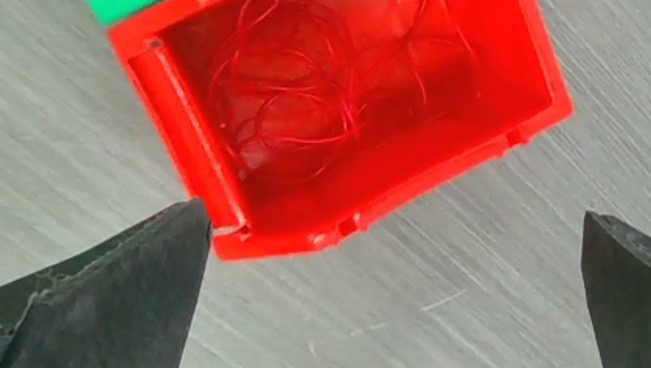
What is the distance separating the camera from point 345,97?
1.194ft

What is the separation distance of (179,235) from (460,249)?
0.282 metres

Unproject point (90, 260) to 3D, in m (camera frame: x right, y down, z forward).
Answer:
(-0.038, 0.012, 0.115)

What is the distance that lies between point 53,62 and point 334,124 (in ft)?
0.459

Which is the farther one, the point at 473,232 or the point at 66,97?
the point at 473,232

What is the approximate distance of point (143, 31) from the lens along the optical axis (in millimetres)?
290

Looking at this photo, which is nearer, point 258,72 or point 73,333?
point 73,333

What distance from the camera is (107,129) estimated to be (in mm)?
342

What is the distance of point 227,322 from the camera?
14.60 inches

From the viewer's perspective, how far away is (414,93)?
371 millimetres

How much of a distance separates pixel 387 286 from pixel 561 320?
0.123 meters

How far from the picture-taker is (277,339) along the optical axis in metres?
0.379

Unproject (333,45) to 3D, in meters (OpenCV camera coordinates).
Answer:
(0.005, -0.074, 0.358)

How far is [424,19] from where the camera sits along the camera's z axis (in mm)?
366

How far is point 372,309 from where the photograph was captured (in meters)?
0.389

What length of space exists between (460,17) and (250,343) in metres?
0.211

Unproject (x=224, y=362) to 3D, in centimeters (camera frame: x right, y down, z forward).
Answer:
(-5.3, 9.5, 37.4)

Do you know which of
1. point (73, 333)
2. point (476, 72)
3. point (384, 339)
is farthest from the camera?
point (384, 339)

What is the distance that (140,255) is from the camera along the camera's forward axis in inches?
4.66

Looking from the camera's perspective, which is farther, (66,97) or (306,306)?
(306,306)

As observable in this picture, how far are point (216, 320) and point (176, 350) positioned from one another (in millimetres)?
237

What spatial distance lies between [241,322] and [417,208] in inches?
4.52

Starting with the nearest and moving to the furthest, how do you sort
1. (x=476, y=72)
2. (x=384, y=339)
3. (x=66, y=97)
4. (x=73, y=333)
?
(x=73, y=333), (x=66, y=97), (x=476, y=72), (x=384, y=339)
